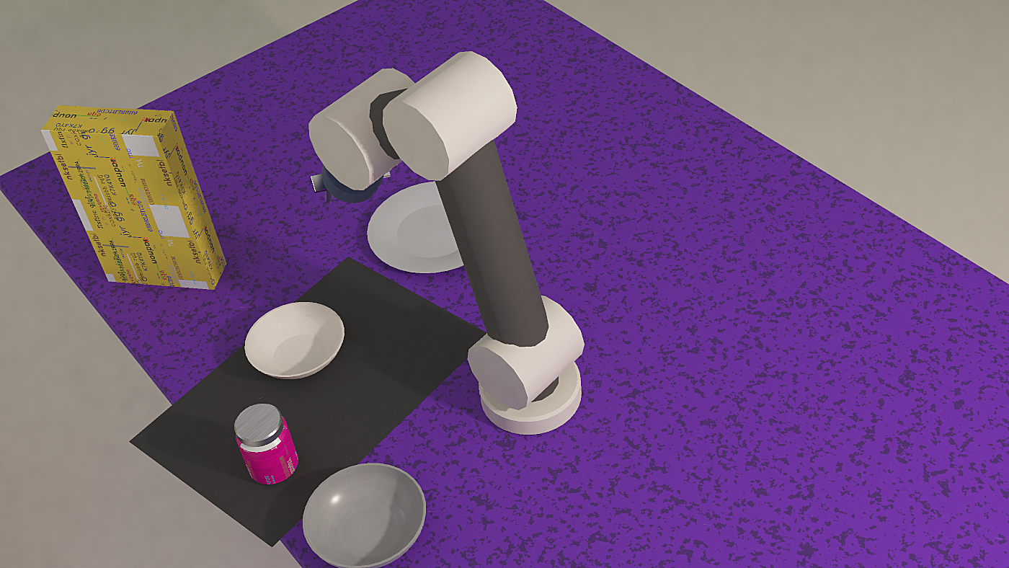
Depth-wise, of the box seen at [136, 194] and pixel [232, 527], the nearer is the box seen at [136, 194].
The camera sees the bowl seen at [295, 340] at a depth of 1.78 meters.
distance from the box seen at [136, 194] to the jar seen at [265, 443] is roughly 0.44 meters
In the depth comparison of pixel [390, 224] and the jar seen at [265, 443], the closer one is the jar seen at [265, 443].
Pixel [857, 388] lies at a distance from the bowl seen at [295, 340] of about 0.77 meters.
